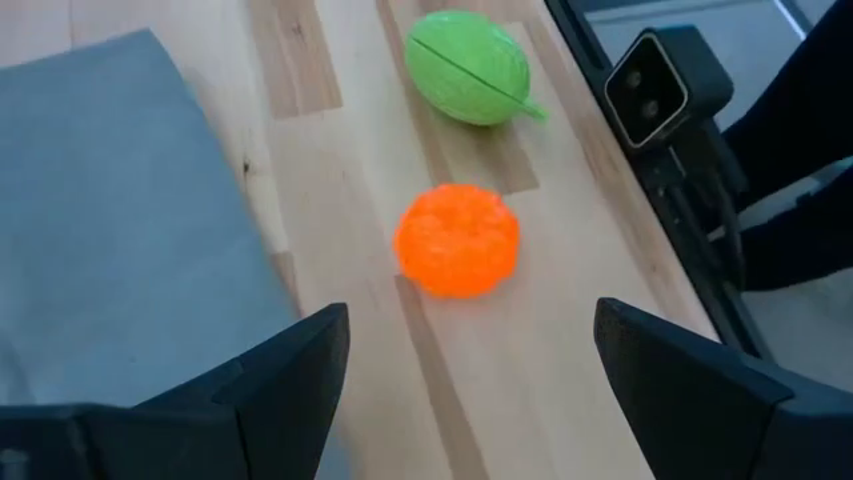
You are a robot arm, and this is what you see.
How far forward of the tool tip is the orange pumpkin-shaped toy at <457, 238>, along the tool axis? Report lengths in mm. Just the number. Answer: 67
